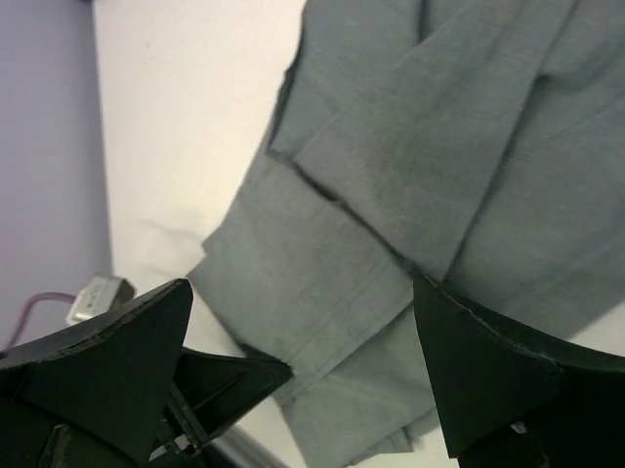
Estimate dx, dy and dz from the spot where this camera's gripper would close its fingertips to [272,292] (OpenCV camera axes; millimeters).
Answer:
(-28, 26, 161)

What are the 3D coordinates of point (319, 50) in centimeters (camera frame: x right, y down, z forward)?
(0.4, -13.1, 26.9)

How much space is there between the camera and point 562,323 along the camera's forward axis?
0.622ft

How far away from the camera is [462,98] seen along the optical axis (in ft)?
0.684

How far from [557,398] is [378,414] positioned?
0.218 m

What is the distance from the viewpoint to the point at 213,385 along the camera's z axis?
27.8cm

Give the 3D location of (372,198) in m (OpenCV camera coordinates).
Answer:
(0.037, -0.025, 0.248)

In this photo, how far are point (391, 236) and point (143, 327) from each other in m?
0.165

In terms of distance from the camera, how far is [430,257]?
0.227 m

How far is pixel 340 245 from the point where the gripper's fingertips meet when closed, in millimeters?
116

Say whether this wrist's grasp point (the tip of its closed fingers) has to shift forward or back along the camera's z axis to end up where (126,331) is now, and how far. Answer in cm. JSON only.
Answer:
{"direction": "back", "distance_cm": 5.0}

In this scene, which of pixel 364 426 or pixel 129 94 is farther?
pixel 129 94

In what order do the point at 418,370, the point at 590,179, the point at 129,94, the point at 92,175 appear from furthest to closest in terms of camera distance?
the point at 92,175, the point at 129,94, the point at 418,370, the point at 590,179

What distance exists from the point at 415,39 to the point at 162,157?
0.323 meters

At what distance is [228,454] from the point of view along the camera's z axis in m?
0.426

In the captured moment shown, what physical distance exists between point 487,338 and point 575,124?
142 mm

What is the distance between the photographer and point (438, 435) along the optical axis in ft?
0.806

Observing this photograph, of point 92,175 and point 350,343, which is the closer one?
point 350,343

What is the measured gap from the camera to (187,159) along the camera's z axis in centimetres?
40.6

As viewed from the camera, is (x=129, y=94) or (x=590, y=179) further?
(x=129, y=94)

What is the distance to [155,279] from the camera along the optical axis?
19.66 inches

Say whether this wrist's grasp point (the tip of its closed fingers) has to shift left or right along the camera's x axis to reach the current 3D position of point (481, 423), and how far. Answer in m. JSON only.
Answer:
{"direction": "right", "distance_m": 0.044}

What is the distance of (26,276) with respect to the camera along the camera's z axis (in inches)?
21.52

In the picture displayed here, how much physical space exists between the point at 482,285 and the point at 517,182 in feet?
0.191

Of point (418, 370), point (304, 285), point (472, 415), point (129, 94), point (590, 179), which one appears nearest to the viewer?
point (472, 415)

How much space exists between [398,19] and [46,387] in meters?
0.243

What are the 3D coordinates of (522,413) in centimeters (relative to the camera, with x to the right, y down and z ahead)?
(3.9, 3.3, 7.2)
